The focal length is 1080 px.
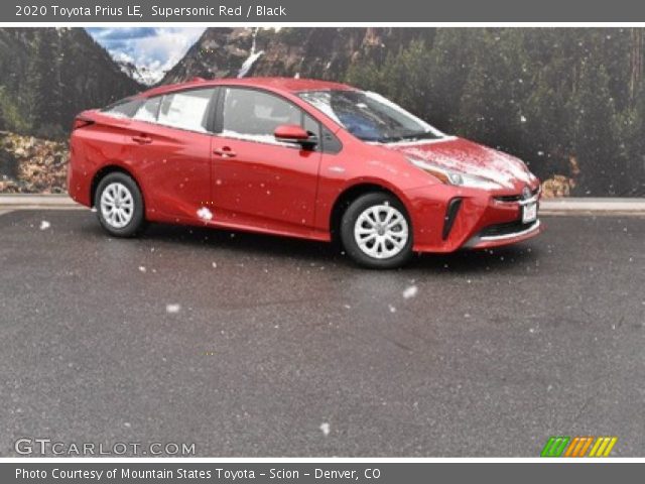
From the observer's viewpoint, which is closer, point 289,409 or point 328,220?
point 289,409

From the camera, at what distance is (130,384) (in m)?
5.60

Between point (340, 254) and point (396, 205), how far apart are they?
1119 millimetres

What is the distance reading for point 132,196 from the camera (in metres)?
9.98

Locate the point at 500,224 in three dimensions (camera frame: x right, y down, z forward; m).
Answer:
(1.40, -0.14, 8.50)

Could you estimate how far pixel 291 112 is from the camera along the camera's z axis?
9109 millimetres

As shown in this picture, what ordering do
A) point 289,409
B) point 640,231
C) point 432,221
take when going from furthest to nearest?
point 640,231 → point 432,221 → point 289,409

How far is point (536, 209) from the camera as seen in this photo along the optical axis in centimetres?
898

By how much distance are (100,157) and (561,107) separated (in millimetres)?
5724

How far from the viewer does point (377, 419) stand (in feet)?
16.5

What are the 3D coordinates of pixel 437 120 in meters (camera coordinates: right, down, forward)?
(1.40, -1.48, 13.14)

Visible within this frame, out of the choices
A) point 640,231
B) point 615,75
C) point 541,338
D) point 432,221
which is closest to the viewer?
point 541,338

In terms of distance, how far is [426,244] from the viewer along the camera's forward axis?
8.41 metres

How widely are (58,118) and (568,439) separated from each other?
1032 cm

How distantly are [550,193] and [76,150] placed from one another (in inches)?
226

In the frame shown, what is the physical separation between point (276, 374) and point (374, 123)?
3.93m

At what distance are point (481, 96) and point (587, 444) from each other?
872cm

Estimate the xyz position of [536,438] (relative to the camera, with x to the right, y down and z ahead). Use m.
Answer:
(0.95, 0.87, 4.79)

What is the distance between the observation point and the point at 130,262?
9102mm

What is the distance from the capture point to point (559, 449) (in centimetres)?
466

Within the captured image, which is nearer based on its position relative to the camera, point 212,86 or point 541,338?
point 541,338

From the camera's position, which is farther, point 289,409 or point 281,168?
point 281,168

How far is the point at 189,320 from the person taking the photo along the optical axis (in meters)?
7.04
